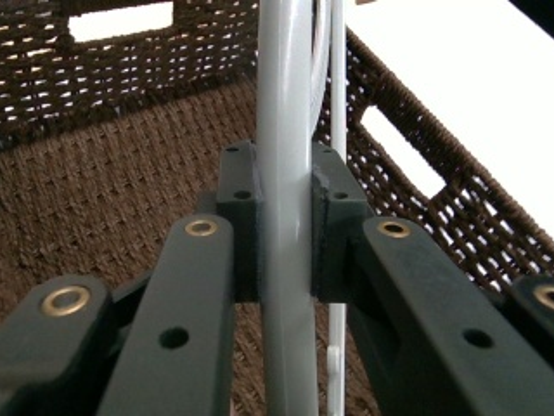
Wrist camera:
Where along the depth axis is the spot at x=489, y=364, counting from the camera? About 5.1 centimetres.
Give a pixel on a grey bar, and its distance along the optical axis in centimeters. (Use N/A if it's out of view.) x=286, y=174, 9.2 centimetres
